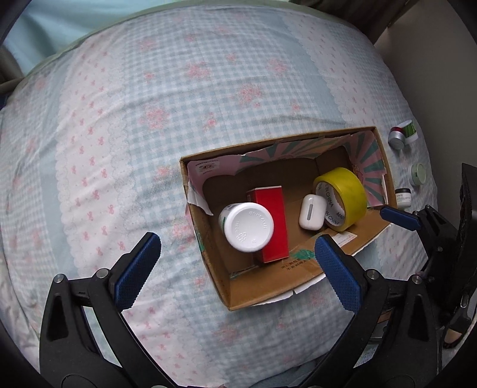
**Question:** To avoid crossing, the arm entering from the image's right edge should take which object, the white bottle at pixel (x=246, y=224) or the yellow tape roll?
**Answer:** the yellow tape roll

**Question:** Suppose a robot labels objects in order along a horizontal pass, and the yellow tape roll gets a later label than the white bottle at pixel (x=246, y=224). Did it start at the right or left?
**Answer:** left

